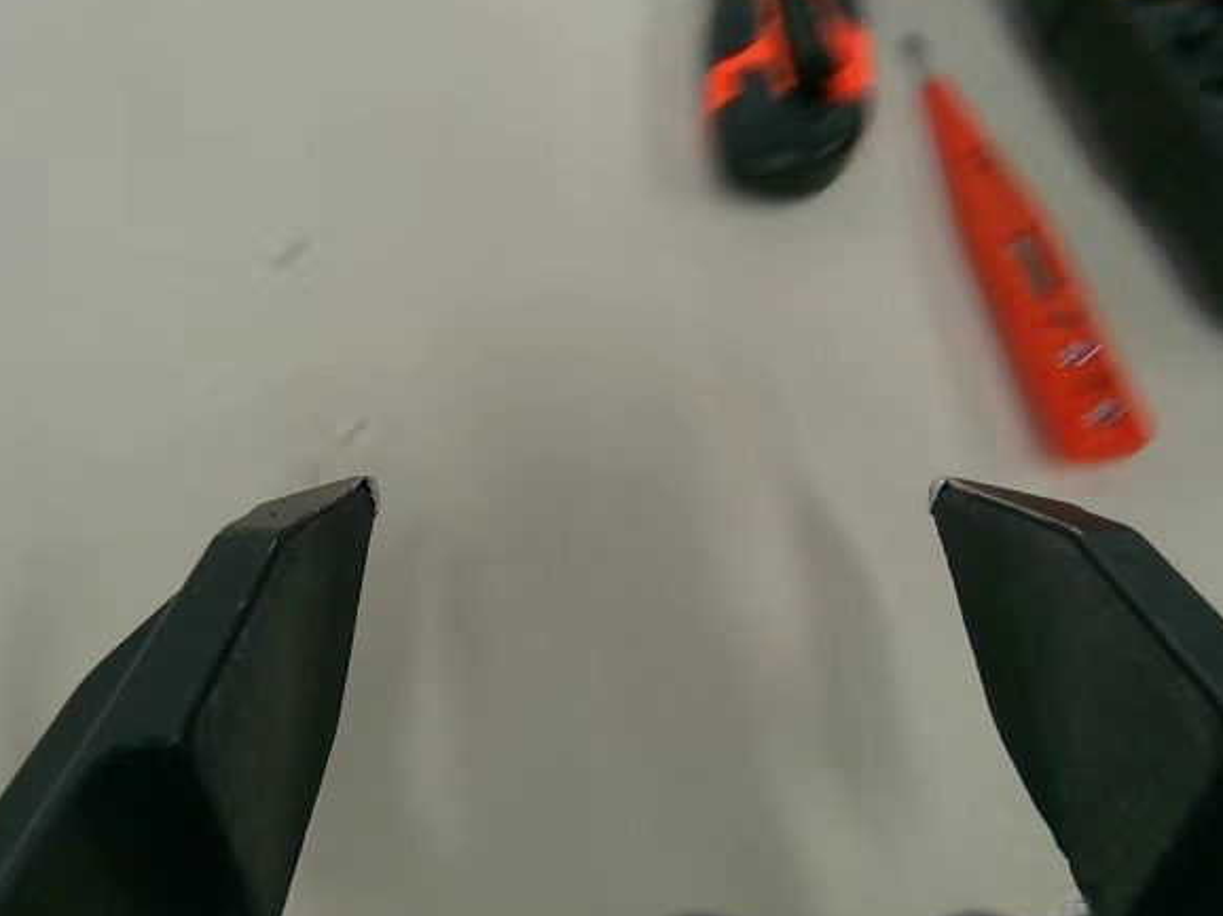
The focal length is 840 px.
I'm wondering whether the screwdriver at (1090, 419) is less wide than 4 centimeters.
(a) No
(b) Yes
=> b
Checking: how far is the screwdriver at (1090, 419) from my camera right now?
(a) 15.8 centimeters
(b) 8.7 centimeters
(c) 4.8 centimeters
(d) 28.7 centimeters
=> a
